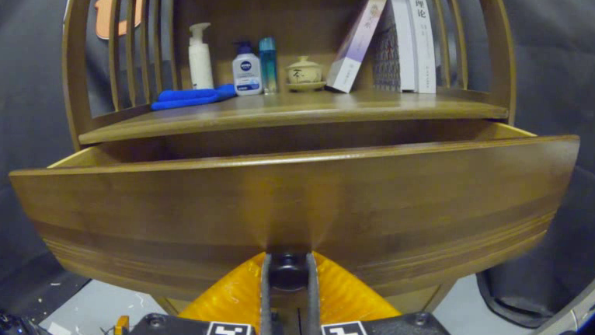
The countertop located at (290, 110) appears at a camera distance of 23.7cm.
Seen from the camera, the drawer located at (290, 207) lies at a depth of 13.2cm.
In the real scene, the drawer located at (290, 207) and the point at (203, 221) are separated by 5.1cm, point to point.
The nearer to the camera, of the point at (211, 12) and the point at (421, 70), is the point at (421, 70).
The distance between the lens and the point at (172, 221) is 13.4cm.
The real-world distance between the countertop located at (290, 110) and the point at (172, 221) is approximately 16.0cm.
